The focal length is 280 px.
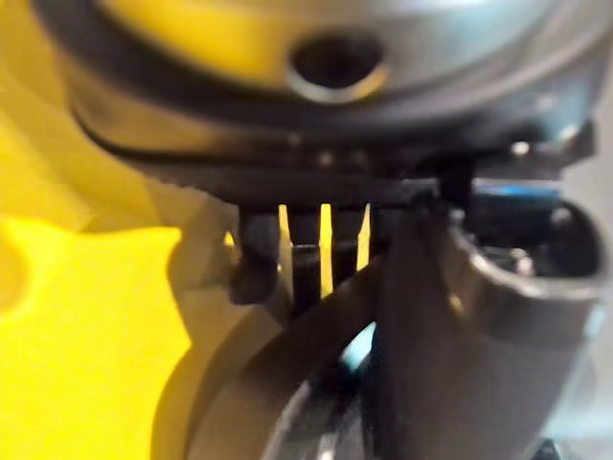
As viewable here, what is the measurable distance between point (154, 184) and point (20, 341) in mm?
55

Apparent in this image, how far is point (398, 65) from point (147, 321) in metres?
0.089

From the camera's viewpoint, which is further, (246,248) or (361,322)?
(246,248)

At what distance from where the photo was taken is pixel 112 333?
76 mm

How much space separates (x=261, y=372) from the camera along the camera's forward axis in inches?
2.82

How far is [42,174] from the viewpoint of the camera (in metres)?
0.073

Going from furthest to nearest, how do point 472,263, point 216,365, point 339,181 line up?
point 216,365
point 339,181
point 472,263

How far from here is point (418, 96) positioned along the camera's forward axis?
4.4 centimetres

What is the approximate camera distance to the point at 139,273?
0.085m

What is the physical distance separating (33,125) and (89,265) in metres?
0.040

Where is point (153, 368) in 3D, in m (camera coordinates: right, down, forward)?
(-0.047, 0.035, 0.081)

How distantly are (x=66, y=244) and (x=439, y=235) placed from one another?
89mm

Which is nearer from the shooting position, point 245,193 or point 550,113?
point 550,113

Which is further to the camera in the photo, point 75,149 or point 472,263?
point 75,149

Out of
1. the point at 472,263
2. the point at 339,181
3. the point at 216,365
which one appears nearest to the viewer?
the point at 472,263

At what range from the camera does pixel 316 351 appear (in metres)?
0.070

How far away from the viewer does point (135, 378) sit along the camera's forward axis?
0.077 metres

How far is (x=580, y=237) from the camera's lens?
0.045m

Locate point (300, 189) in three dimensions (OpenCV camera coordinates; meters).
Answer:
(-0.005, -0.014, 0.071)

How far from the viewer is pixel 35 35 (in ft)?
0.248

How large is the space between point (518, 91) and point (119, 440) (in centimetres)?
11.0

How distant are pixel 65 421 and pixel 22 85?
85 millimetres

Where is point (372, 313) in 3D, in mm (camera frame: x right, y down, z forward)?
(13, 17, 72)
